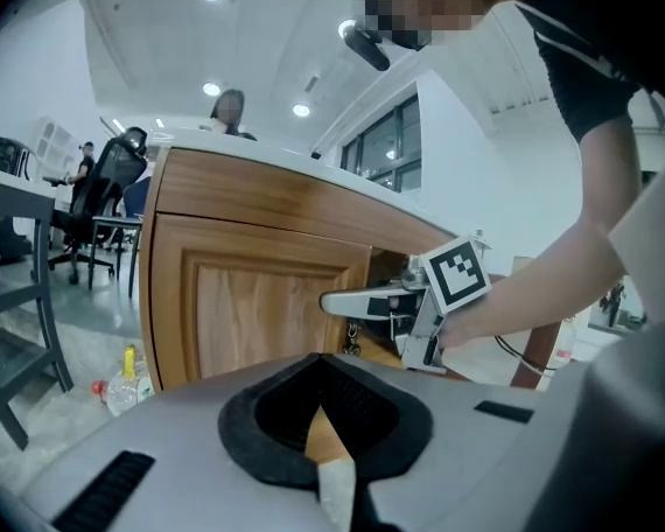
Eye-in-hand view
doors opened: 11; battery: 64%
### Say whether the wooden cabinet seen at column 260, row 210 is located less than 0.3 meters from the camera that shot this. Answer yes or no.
Yes

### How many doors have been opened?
11 doors have been opened.

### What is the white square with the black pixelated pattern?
It is a fiducial marker, mounted on a gripper device.

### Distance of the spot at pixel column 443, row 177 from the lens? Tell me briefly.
Around 2.42 meters.

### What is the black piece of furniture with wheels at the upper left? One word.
Chair

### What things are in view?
In view are a wooden cabinet, office chairs, people, a hand-held gripper with a marker, a plastic bottle, a window and ceiling lights.

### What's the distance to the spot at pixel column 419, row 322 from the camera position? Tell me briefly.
Depth: 0.18 meters.

